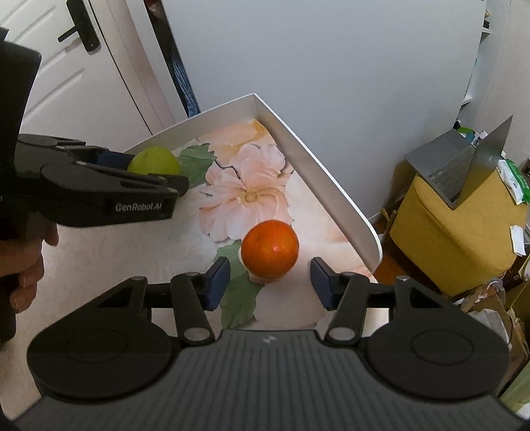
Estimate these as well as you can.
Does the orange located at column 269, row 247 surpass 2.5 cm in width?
Yes
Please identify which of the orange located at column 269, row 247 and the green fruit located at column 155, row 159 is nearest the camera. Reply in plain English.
The orange, I think.
